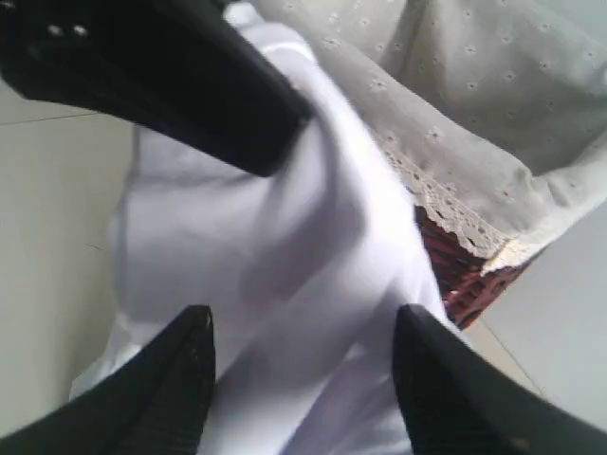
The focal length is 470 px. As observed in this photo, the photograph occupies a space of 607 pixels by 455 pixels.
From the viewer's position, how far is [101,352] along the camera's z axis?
487 mm

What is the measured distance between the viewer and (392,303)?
12.8 centimetres

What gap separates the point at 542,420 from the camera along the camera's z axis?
0.069 metres

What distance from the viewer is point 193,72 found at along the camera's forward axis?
0.360 feet

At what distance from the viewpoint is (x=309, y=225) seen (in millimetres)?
138

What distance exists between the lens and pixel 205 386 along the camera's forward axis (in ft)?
0.356

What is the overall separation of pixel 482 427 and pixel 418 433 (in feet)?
0.115

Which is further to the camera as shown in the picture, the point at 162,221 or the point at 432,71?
the point at 432,71

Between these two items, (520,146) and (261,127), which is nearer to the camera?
(261,127)

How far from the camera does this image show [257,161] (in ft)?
0.426

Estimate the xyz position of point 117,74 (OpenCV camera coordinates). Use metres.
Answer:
(-0.042, -0.031, 0.108)

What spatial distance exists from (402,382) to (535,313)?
521mm

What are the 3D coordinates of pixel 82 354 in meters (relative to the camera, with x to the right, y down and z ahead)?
(-0.224, 0.149, 0.481)

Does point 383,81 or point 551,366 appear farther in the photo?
point 551,366

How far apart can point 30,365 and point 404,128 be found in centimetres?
43.2

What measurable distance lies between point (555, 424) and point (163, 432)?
0.062m

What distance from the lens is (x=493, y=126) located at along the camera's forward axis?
0.465 meters

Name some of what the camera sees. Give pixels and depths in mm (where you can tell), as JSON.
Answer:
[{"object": "pale lace liner", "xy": [474, 95]}, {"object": "hanging shirt", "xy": [285, 238], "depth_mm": 141}]
